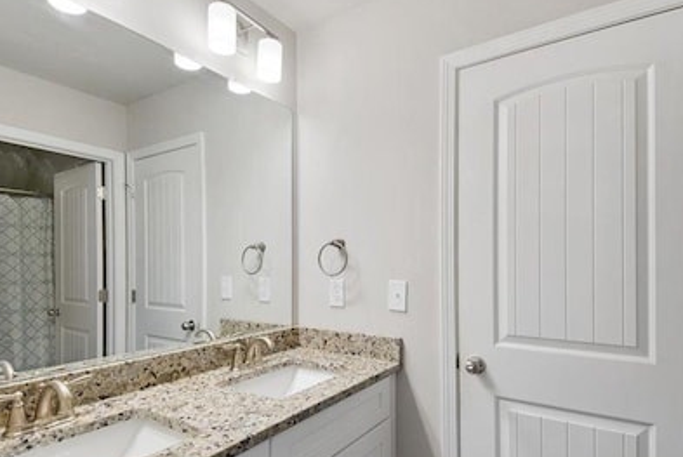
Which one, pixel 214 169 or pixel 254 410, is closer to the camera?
pixel 254 410

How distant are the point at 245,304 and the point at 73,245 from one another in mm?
708

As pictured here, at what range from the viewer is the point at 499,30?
5.13 ft

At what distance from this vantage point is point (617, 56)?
1313 millimetres

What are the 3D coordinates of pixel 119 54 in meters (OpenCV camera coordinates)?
(-0.70, -0.54, 1.46)

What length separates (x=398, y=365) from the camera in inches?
65.0

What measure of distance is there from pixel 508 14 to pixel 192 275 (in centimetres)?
147

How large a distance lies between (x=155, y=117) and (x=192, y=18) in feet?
1.38

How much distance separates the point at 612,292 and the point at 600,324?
0.34 feet

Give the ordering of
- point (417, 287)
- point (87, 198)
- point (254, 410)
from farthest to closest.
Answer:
point (417, 287) > point (87, 198) > point (254, 410)

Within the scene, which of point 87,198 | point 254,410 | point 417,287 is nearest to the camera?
point 254,410

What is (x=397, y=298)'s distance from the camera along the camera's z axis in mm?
1690

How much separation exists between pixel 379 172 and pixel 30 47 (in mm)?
1159

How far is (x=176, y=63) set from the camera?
1608 mm

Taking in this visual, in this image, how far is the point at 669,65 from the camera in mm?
1230

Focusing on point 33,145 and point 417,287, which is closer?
point 33,145

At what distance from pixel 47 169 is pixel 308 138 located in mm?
1039

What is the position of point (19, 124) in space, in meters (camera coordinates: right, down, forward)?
(-0.86, -0.27, 1.24)

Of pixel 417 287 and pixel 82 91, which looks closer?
pixel 82 91

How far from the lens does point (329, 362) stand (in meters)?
1.68

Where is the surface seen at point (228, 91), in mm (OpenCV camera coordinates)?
(-445, -538, 1813)

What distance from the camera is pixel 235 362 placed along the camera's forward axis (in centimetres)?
161

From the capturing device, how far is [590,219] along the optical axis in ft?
4.31
